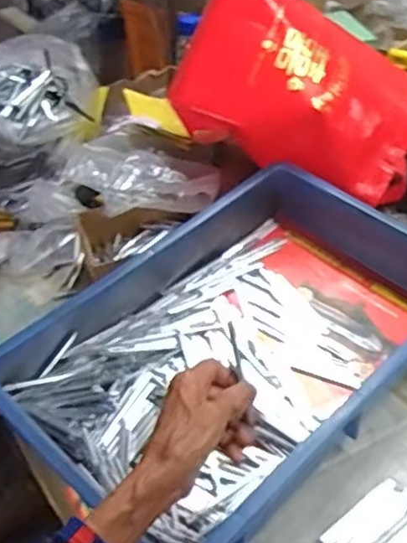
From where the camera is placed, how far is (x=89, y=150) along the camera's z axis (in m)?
0.811

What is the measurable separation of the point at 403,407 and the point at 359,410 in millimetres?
105

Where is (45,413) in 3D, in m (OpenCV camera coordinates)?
(-0.148, 0.133, 0.648)

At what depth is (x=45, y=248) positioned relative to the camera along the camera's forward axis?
2.861 ft

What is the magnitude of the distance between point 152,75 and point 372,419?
72.8cm

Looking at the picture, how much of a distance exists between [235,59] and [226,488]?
1.554 ft

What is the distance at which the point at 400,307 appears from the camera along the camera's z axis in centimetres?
73.4

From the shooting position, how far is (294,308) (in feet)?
2.455

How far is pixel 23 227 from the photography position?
0.916m

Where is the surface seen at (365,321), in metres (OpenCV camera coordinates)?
(0.177, 0.054, 0.728)

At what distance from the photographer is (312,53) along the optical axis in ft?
2.539

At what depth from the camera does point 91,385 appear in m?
0.660

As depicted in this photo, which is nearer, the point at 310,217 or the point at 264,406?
the point at 264,406

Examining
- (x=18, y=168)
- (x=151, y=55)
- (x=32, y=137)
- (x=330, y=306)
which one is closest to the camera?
(x=330, y=306)

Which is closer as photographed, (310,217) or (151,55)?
(310,217)

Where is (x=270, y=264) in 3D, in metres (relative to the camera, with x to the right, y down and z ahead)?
(0.080, -0.009, 0.793)

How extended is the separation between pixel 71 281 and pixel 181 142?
0.233 meters

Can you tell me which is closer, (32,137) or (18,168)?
(32,137)

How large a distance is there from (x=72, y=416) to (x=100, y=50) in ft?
4.597

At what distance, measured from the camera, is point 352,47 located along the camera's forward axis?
34.38 inches

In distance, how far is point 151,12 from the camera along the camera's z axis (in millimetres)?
1677

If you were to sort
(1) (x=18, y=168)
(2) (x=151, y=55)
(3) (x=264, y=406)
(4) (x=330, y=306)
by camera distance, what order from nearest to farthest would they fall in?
(3) (x=264, y=406), (4) (x=330, y=306), (1) (x=18, y=168), (2) (x=151, y=55)

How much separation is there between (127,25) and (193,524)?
1.461 meters
